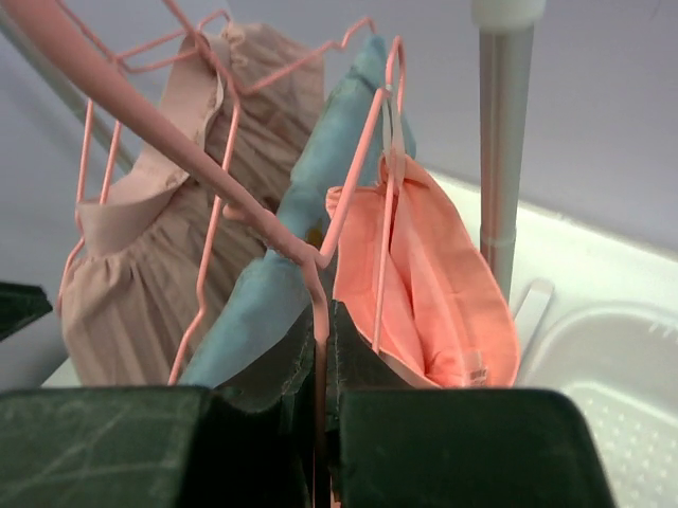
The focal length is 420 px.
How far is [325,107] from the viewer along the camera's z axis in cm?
41.4

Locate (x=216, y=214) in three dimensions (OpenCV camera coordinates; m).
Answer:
(-0.119, -0.041, 0.401)

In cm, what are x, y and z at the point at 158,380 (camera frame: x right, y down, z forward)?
(-15.8, 10.7, 36.0)

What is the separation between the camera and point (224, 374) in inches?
12.00

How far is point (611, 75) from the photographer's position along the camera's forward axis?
468 millimetres

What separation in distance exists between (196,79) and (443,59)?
0.342 metres

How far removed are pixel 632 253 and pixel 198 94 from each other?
24.57 inches

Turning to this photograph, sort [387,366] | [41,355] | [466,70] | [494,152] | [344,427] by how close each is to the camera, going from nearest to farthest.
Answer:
[344,427]
[387,366]
[494,152]
[466,70]
[41,355]

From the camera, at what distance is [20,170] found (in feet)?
1.972

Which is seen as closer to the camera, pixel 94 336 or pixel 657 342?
pixel 94 336

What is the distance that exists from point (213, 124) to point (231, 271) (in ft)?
0.490

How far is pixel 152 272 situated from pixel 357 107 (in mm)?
244

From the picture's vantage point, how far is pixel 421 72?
62.4cm

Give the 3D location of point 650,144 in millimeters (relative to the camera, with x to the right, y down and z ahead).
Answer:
(377, -137, 504)

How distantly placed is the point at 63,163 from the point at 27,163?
0.047 metres

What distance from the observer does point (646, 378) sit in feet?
1.547

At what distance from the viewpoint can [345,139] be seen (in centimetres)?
39.6

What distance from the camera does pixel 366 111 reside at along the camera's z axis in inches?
16.38

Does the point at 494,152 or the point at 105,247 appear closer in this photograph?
the point at 494,152

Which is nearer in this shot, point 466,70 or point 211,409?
point 211,409

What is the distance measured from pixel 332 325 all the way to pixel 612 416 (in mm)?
532

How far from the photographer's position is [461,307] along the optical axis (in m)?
0.259

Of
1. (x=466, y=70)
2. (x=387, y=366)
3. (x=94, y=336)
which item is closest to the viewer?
(x=387, y=366)
